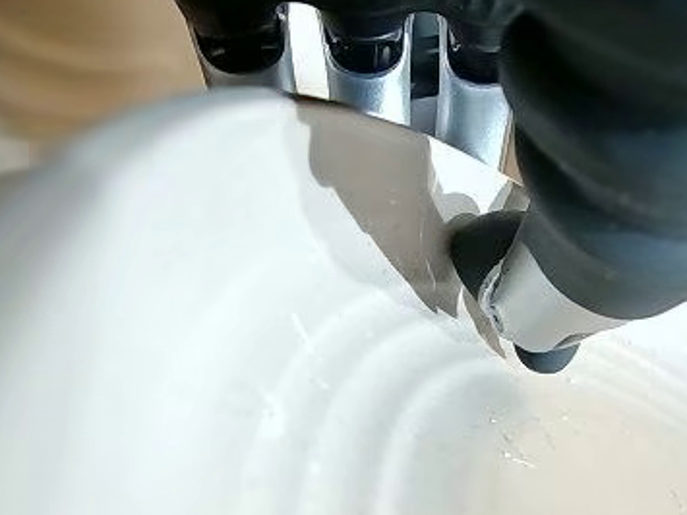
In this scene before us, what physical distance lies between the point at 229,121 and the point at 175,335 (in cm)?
4.1

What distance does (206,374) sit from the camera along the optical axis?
106 mm

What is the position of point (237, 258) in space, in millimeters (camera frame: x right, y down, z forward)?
(-19, 0, 115)

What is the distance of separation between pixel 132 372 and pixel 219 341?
16 millimetres

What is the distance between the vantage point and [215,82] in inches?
5.04

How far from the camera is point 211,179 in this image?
0.377ft

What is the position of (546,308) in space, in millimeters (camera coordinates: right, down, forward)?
(31, 8, 90)

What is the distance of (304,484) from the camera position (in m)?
0.107

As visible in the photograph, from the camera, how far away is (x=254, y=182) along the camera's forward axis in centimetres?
11.9

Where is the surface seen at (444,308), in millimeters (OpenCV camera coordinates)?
(20, 10, 121)

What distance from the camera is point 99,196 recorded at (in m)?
0.104

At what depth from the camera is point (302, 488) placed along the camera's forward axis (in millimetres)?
107

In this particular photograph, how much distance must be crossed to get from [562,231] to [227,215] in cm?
6.3

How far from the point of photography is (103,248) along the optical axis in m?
0.102

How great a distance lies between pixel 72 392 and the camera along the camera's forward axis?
0.092 metres

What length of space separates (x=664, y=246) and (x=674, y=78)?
0.073 feet
